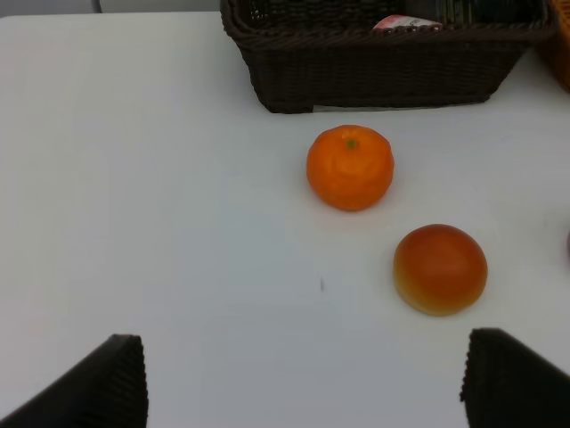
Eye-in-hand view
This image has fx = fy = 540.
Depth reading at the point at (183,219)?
The point at (183,219) appears at a camera distance of 42.7 centimetres.
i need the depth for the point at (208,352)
Along the camera's viewing axis, the point at (208,352) is 36.2 centimetres out.
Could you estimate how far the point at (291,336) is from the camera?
The distance from the camera to the point at (291,336) comes out to 37.0 centimetres.
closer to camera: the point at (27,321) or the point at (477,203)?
Looking at the point at (27,321) and the point at (477,203), the camera sits closer to the point at (27,321).
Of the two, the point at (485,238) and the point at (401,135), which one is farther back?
Comparing how far the point at (485,238) and the point at (401,135) are from the camera, the farther is the point at (401,135).
